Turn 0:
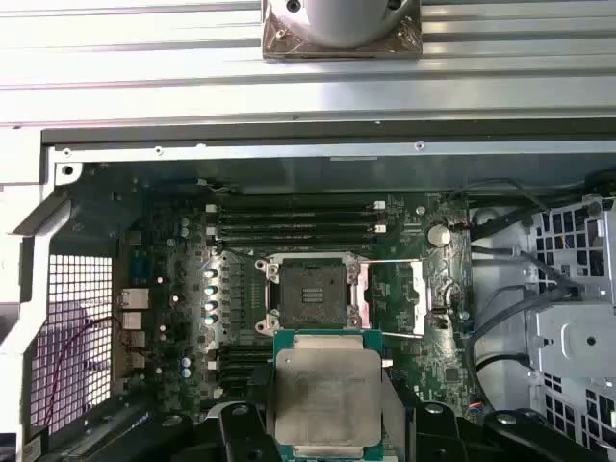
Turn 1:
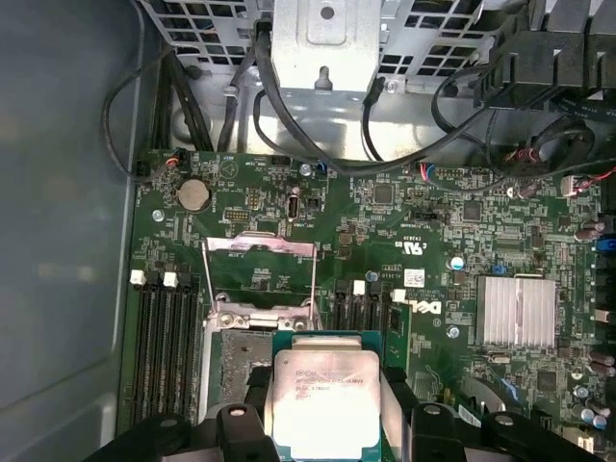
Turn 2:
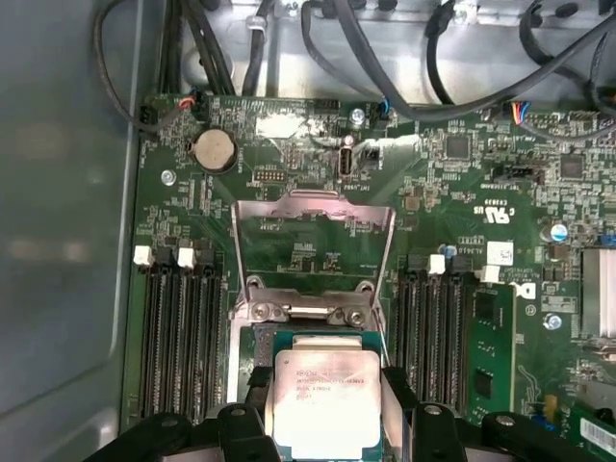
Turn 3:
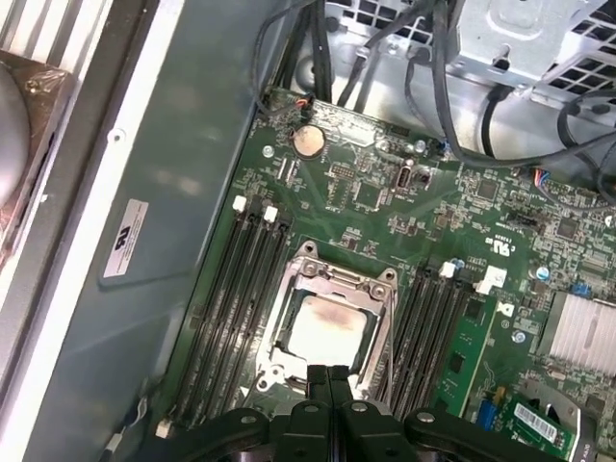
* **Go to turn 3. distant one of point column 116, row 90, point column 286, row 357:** point column 286, row 357
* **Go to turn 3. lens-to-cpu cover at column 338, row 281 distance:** 245 mm
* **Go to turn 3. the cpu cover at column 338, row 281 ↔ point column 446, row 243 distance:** 76 mm
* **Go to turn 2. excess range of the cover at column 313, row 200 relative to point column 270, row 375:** 44 mm
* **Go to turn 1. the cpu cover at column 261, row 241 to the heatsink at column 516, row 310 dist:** 163 mm
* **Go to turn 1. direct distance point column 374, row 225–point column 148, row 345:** 164 mm
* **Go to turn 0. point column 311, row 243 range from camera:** 344 mm
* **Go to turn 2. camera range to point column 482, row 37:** 211 mm
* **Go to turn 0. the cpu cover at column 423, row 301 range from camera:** 338 mm
